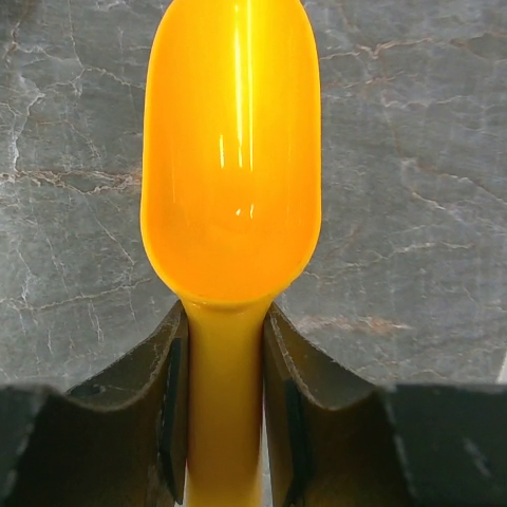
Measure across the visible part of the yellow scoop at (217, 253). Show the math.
True span ~ 5.2 cm
Edges: (147, 253), (312, 253)
Span in pixels = 312 - 147 = 165 px
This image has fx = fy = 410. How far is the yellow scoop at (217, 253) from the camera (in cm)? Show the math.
Depth = focal length * true span / span in pixels = 410 * 5.2 / 165 = 12.9 cm
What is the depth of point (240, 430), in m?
0.125
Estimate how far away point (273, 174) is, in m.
0.128
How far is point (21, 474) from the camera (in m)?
0.035
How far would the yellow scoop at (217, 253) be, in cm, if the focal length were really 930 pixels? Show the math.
Depth = focal length * true span / span in pixels = 930 * 5.2 / 165 = 29.3 cm
